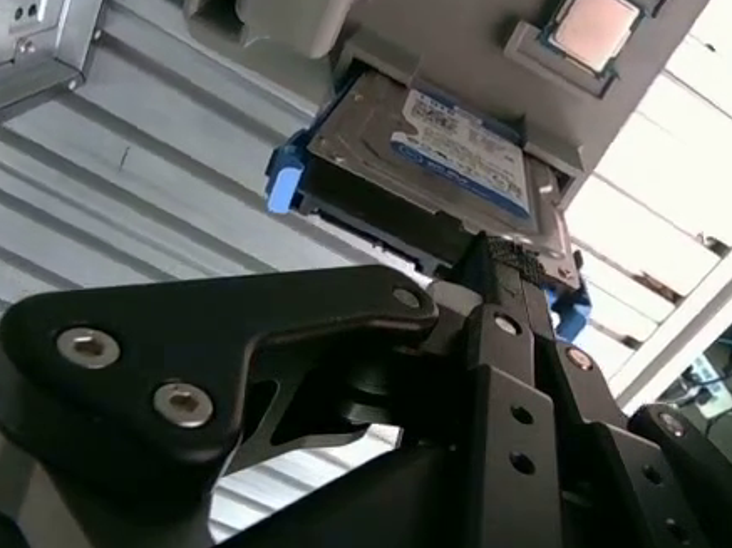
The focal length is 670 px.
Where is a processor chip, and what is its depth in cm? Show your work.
Pixel: (595, 22)
Endpoints: (563, 6), (622, 44)
Size in the image = √((622 − 563)² + (44 − 6)²) = 70 px
Actual size ≈ 3.3 cm
Distance from the camera = focal length × actual size / size in the image = 670 × 3.3 / 70 = 31.6 cm
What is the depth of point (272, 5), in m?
0.192
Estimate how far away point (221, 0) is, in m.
0.296
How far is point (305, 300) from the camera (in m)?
0.099
